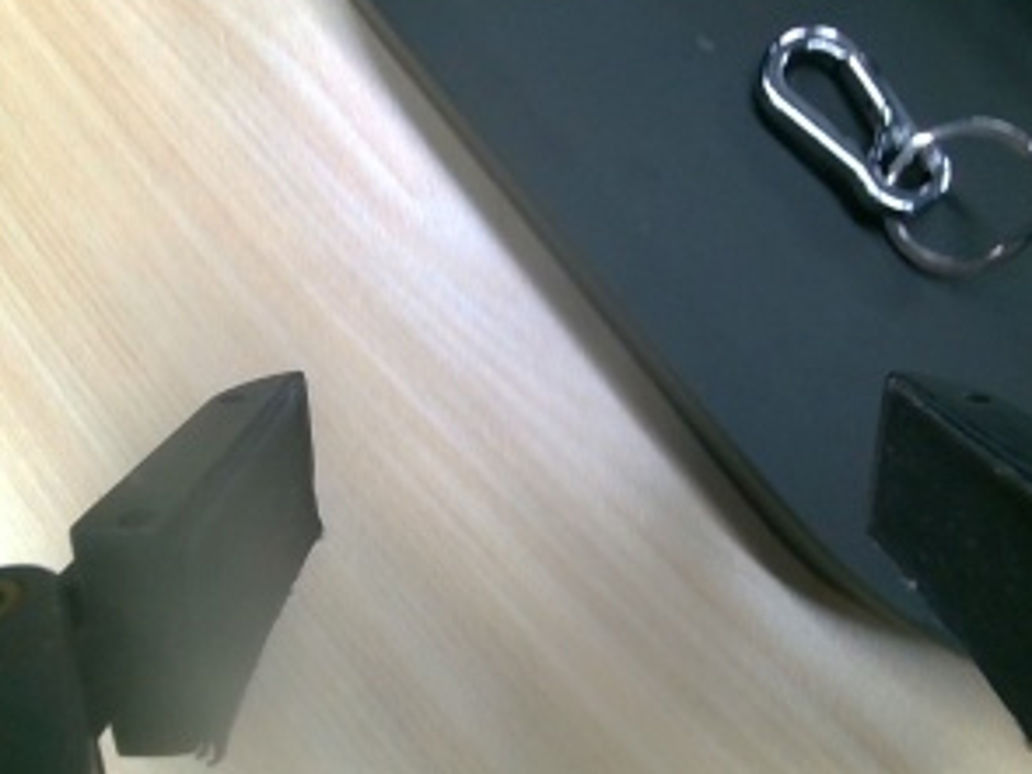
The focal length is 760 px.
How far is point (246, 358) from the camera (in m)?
0.168
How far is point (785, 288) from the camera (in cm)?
16.4
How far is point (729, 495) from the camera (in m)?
0.159
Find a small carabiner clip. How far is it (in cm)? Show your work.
Position in the image: (820, 43)
Edges: (774, 43), (933, 202)
Apparent span = √((933 - 774)² + (202 - 43)²) = 225 px
True span ≈ 5.0 cm
Distance from the camera = focal length × true span / apparent span = 760 × 5.0 / 225 = 16.9 cm
